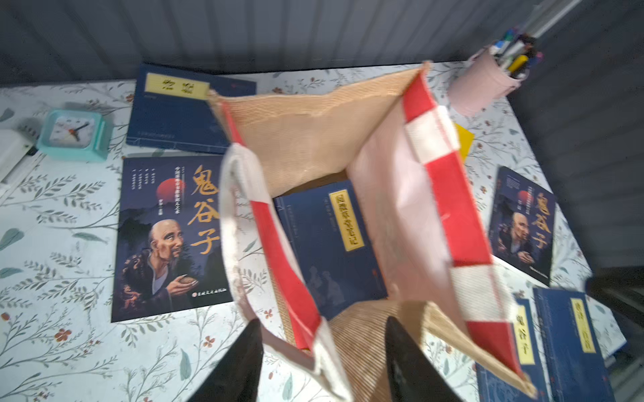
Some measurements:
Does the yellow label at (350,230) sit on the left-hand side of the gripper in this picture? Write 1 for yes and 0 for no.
0
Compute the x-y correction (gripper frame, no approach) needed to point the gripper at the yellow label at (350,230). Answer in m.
The gripper should go 0.046m right and 0.118m down.
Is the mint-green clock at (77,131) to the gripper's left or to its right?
Easy: left.
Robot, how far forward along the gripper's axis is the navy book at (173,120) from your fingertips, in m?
The navy book at (173,120): 0.316m.
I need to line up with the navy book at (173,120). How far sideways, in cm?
Best guess: 23.8cm left.
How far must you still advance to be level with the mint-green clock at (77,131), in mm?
About 252mm.
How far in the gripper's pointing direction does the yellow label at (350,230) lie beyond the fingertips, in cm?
About 24.3cm along the axis.
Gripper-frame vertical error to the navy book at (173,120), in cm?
Move the gripper 3.2cm up.
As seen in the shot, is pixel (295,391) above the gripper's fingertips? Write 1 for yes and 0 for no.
0.
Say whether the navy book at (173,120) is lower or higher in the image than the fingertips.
In the image, the navy book at (173,120) appears higher than the fingertips.
